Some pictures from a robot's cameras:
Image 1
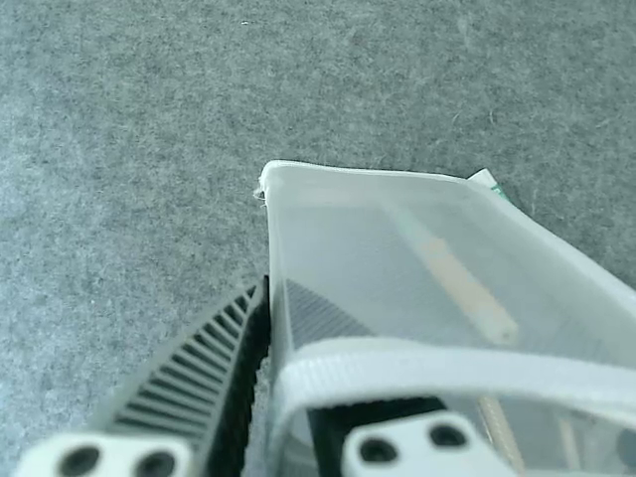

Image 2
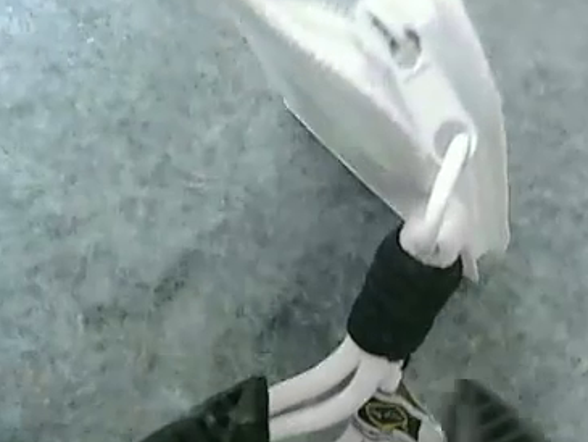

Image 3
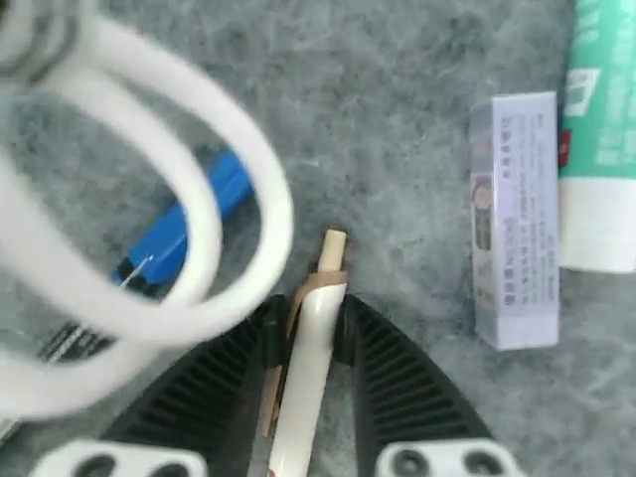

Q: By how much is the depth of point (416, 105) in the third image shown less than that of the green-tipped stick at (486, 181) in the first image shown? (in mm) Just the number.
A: 125
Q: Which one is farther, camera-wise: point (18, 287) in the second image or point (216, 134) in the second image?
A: point (216, 134) in the second image
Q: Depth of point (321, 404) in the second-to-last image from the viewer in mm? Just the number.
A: 150
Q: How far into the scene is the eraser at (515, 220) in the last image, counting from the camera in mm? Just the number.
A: 123
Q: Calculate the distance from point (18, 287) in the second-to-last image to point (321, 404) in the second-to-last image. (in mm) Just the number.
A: 144
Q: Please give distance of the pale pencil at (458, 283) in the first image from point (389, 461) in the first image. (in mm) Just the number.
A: 166
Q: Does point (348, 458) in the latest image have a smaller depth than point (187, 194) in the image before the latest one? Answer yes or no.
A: yes
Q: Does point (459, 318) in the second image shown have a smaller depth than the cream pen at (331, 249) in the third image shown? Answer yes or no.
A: no
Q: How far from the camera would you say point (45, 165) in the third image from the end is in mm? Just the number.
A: 259
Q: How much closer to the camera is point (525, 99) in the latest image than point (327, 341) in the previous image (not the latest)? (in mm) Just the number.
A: 138
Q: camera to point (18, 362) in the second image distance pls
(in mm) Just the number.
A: 239
